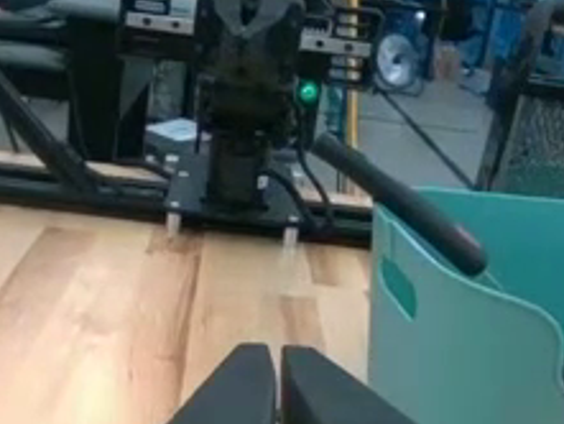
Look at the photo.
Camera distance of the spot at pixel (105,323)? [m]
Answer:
0.550 m
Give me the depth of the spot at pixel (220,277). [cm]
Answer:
65.7 cm
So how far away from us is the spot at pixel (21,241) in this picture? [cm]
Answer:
67.3 cm
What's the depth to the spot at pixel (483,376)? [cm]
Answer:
37.9 cm
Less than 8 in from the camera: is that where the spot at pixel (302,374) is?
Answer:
yes
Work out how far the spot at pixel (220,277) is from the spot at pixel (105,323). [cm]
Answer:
13.0 cm
